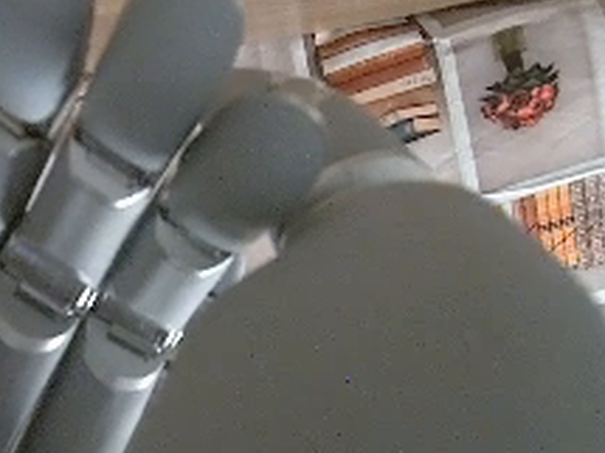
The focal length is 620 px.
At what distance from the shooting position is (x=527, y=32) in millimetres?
902

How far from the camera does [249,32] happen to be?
2.490 ft

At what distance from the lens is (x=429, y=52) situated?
0.87 metres

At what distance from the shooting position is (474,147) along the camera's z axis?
88.7cm

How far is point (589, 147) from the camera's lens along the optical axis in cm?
93.3

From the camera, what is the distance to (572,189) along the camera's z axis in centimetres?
92.8
